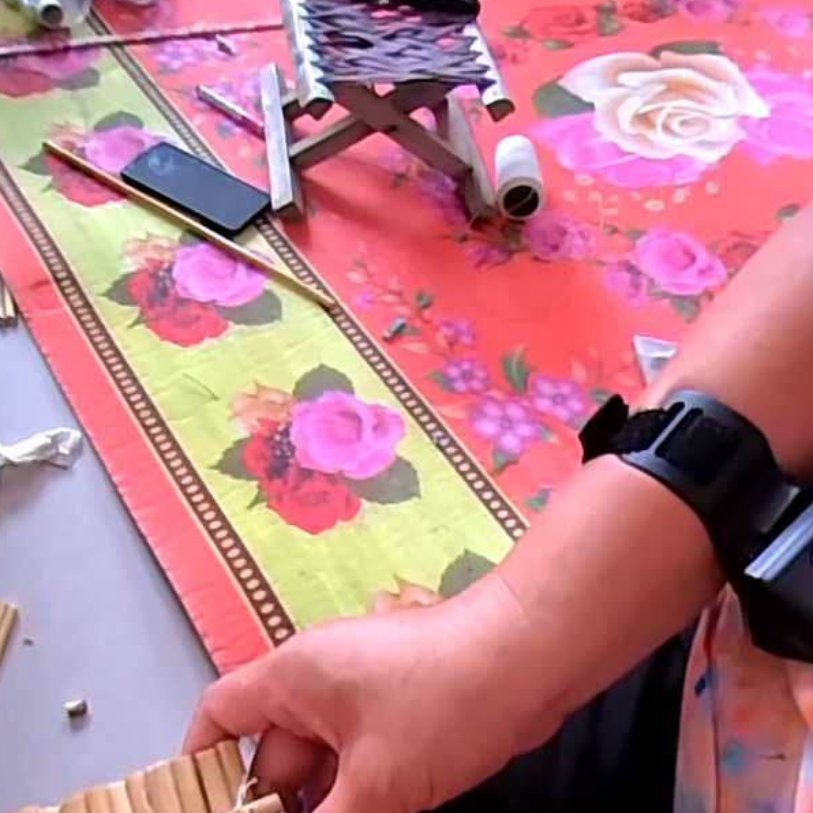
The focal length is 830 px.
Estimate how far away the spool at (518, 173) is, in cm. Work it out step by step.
Opposite edges: (519, 135), (518, 221)
Physical size across the line of sight ≈ 10.1 cm
Apparent size = sqrt((519 - 518)^2 + (221 - 135)^2) = 86 px
Distance from the camera = focal length * physical size / apparent size = 830 * 10.1 / 86 = 97.5 cm
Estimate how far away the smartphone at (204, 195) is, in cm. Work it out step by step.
Opposite edges: (135, 157), (257, 221)
Physical size across the line of sight ≈ 15.5 cm
Apparent size = sqrt((257 - 135)^2 + (221 - 157)^2) = 138 px
Distance from the camera = focal length * physical size / apparent size = 830 * 15.5 / 138 = 93.2 cm
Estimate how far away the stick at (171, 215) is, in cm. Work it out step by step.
Opposite edges: (43, 143), (336, 308)
Physical size across the line of sight ≈ 36.3 cm
Apparent size = sqrt((336 - 43)^2 + (308 - 143)^2) = 336 px
Distance from the camera = focal length * physical size / apparent size = 830 * 36.3 / 336 = 89.7 cm
